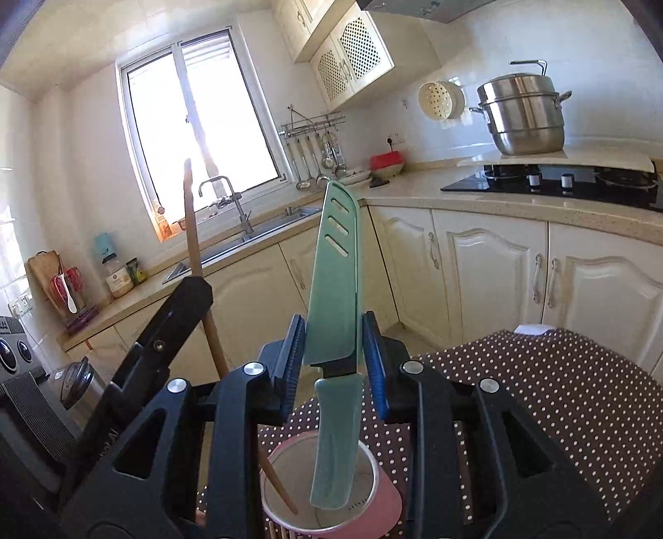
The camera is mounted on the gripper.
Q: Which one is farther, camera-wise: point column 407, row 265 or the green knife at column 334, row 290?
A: Point column 407, row 265, by depth.
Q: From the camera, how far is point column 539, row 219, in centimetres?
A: Maybe 43.5 centimetres.
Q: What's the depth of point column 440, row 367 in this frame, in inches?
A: The camera is 11.4 inches from point column 440, row 367.
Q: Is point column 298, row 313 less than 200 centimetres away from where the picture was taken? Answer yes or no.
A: yes
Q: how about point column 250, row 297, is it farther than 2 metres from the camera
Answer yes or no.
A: no
